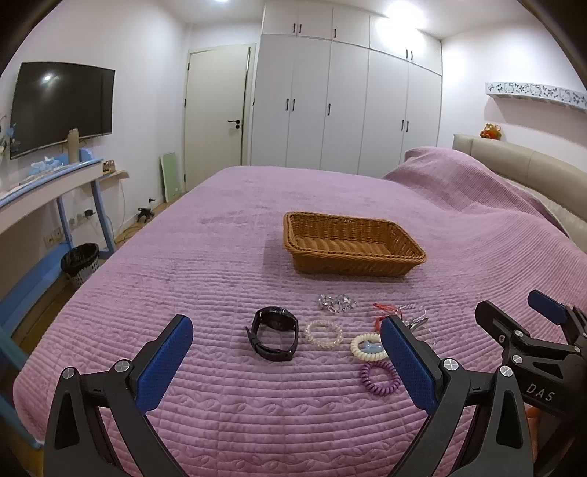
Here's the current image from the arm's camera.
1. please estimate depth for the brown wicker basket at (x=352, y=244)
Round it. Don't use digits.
Fifty-two centimetres.
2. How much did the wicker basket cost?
I can't tell the basket's price from the photo.
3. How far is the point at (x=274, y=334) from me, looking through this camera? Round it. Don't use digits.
Twenty-nine centimetres.
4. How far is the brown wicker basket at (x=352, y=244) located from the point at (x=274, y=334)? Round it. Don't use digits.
Thirty-one centimetres.
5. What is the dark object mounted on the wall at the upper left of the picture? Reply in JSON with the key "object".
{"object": "television"}
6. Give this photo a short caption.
Basket and hair accessories on a bed
